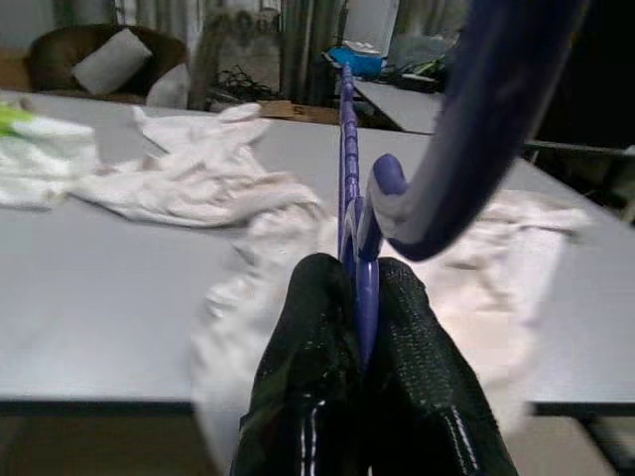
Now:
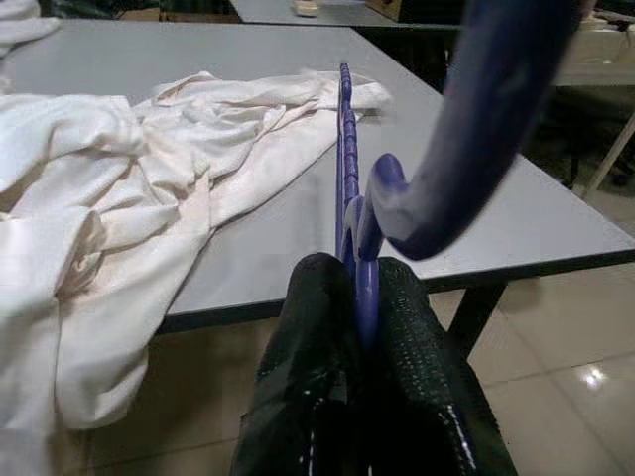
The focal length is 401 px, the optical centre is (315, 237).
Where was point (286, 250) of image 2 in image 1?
[582, 362]
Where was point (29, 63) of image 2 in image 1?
[270, 159]
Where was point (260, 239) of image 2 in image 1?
[554, 348]
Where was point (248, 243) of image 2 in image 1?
[547, 350]
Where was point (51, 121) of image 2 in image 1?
hidden
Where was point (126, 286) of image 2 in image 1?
[507, 380]
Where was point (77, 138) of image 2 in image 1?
[454, 255]
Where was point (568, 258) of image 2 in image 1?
out of view
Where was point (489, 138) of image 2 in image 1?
on the gripper
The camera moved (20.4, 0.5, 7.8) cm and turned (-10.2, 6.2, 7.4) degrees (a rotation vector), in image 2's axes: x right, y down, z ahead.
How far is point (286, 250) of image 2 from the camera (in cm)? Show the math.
In image 1: (582, 362)
Lens distortion: small
Corrected for the turn = (582, 362) rotated by (10.2, -6.2, -7.4) degrees = (525, 253)
Disparity in x = 525 - 286 = 239 px
Pixels from centre = 525 - 315 = 210 px
Depth = (focal length × move right - pixels from centre × move ahead) / disparity = (401 × 20.4 - 210 × 7.8) / 239 = (8180.4 - 1638) / 239 = 6542.4 / 239 = 27.4 cm
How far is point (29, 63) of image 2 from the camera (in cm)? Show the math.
In image 1: (270, 159)
Lens distortion: small
Corrected for the turn = (270, 159) rotated by (10.2, -6.2, -7.4) degrees = (206, 89)
Disparity in x = 206 - 29 = 177 px
Pixels from centre = 206 - 315 = -109 px
Depth = (focal length × move right - pixels from centre × move ahead) / disparity = (401 × 20.4 - (-109) × 7.8) / 177 = (8180.4 - (-850.2)) / 177 = 9030.6 / 177 = 51.0 cm
